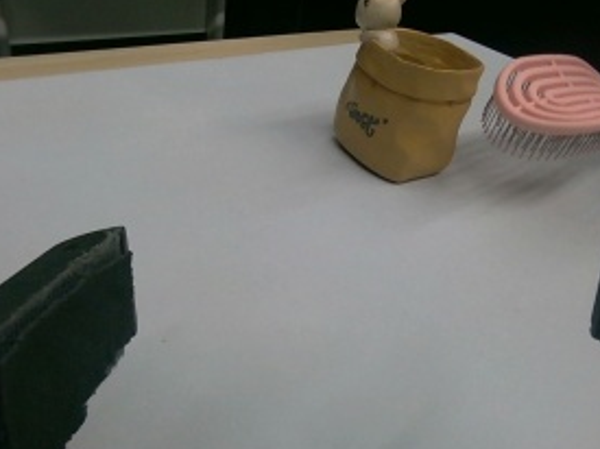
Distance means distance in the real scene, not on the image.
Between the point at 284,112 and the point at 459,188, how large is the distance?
0.142m

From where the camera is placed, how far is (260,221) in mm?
252

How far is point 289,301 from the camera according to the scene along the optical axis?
211 millimetres

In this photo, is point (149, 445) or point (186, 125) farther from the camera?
point (186, 125)

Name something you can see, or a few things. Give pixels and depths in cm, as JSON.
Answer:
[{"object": "brush", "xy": [566, 101], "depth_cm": 28.7}, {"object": "pouch", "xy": [404, 105], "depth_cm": 27.2}]

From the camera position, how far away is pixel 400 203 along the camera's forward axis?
0.288m

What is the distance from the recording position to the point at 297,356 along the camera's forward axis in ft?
0.622

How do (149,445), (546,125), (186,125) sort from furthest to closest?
1. (186,125)
2. (546,125)
3. (149,445)

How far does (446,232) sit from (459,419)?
0.120 metres

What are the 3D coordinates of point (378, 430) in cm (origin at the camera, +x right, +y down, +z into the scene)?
(2.8, 7.4, 16.9)

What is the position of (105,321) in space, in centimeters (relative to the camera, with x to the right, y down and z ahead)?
(-3.1, 1.6, 7.8)

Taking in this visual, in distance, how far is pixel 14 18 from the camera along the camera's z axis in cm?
140.0

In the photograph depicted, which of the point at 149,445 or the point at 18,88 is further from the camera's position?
the point at 18,88

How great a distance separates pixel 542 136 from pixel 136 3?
64.56 inches

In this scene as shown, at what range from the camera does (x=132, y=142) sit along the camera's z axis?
29.3 centimetres

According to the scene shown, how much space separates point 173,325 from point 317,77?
0.305m

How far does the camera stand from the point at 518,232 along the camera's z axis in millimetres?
285

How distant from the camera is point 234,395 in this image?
172mm
